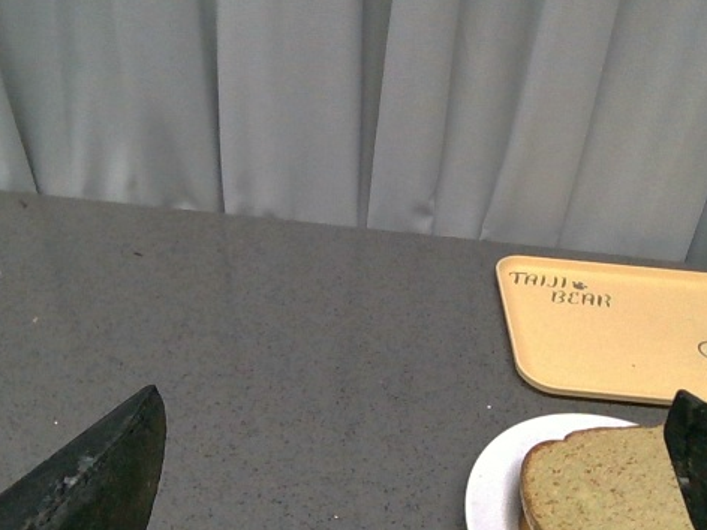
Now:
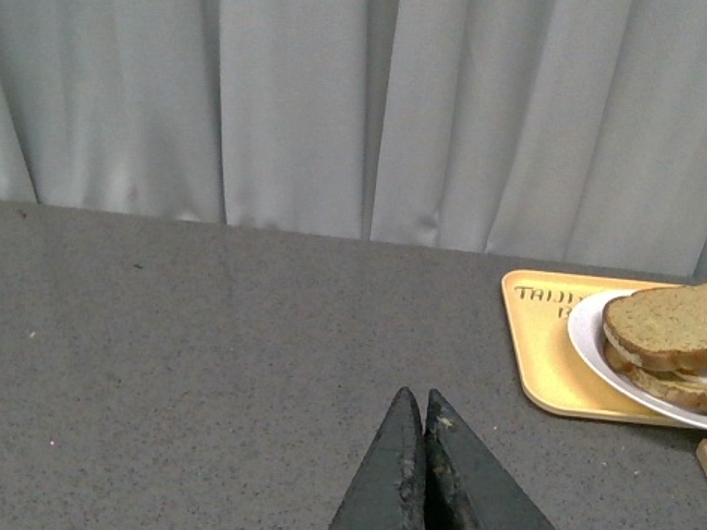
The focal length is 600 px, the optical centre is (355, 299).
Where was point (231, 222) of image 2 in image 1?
[229, 210]
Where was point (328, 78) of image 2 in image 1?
[324, 67]
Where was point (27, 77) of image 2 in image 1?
[27, 67]
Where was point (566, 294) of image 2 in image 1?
[560, 278]
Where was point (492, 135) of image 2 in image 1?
[485, 123]
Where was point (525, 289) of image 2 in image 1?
[519, 274]
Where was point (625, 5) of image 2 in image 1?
out of view
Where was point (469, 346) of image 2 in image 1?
[464, 329]
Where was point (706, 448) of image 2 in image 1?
hidden
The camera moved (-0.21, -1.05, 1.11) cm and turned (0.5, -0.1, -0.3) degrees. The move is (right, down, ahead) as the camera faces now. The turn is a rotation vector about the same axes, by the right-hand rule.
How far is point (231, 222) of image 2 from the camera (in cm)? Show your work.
In image 1: (229, 210)
Lens distortion: small
Without the rotation = (229, 210) rotated by (-0.5, 0.1, 0.3) degrees = (231, 215)
Parallax in y = 215 - 222 = -7 px, too small to triangulate
Estimated depth ≈ 76.7 cm
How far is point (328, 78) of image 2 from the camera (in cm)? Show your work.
In image 1: (324, 67)
Lens distortion: small
Without the rotation = (324, 67) rotated by (-0.5, 0.1, 0.3) degrees = (326, 73)
Parallax in y = 73 - 78 = -5 px, too small to triangulate
Estimated depth ≈ 64.3 cm
